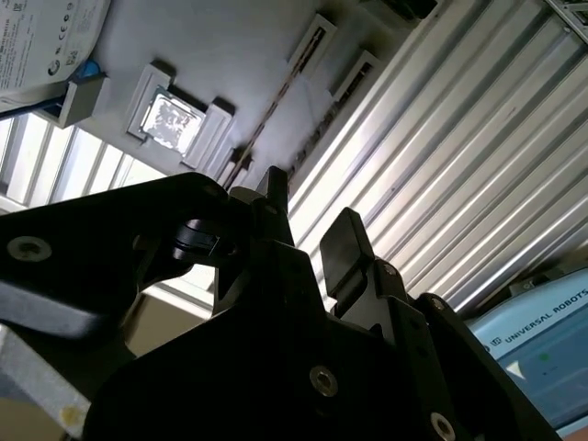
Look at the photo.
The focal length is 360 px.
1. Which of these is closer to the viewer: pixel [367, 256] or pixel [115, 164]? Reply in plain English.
Of pixel [367, 256] and pixel [115, 164], the camera is closer to pixel [367, 256].
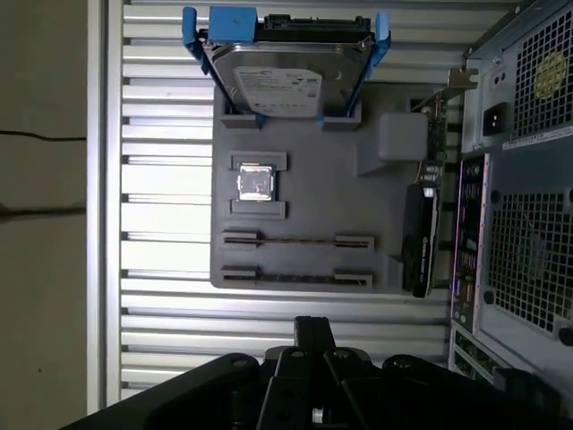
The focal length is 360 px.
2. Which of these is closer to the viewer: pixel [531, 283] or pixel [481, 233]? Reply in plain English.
Of pixel [531, 283] and pixel [481, 233], the camera is closer to pixel [531, 283].
